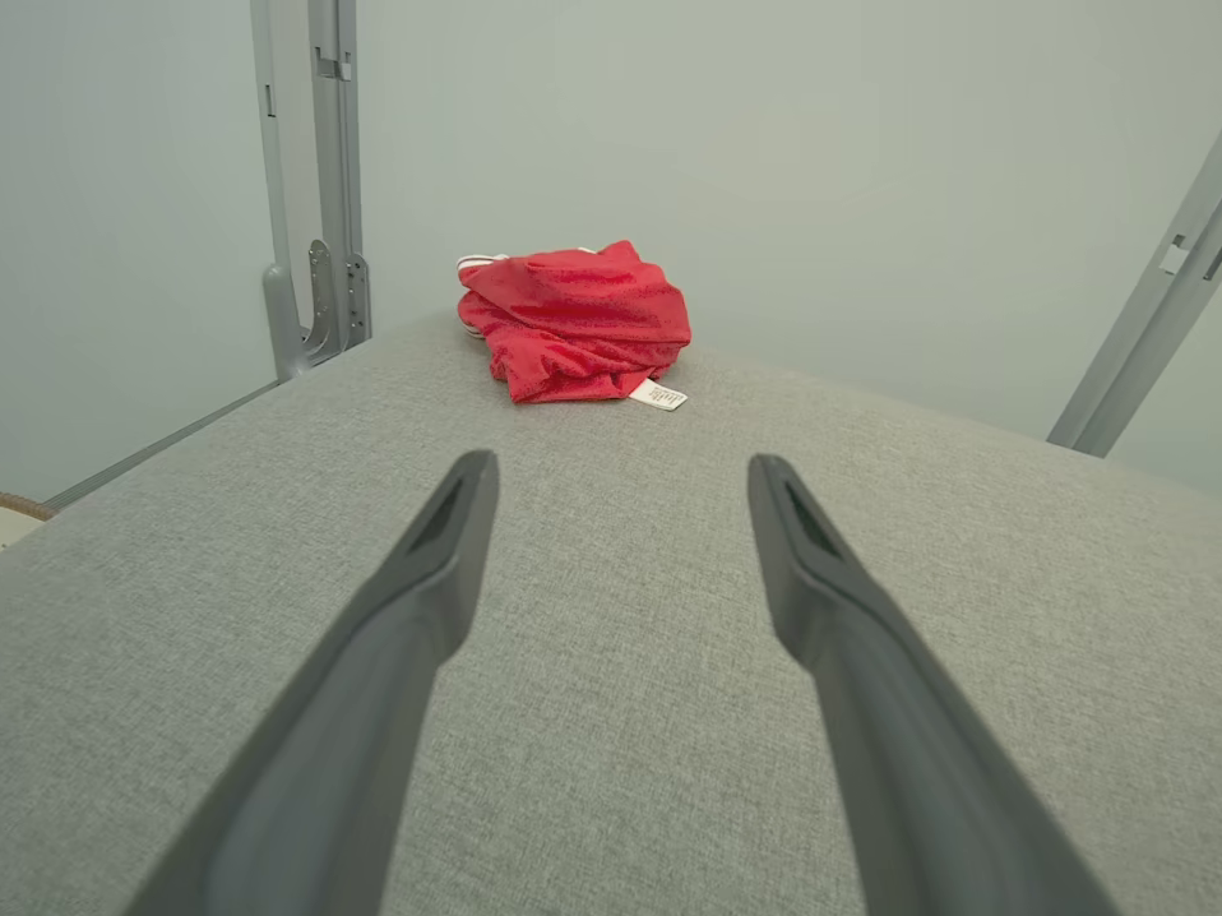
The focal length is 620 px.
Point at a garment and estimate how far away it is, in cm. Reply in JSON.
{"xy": [575, 310], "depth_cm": 38.5}
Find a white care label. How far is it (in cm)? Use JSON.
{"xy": [661, 397], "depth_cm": 39.8}
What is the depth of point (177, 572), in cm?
24.4
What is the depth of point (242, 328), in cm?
79.1
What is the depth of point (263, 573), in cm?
24.7
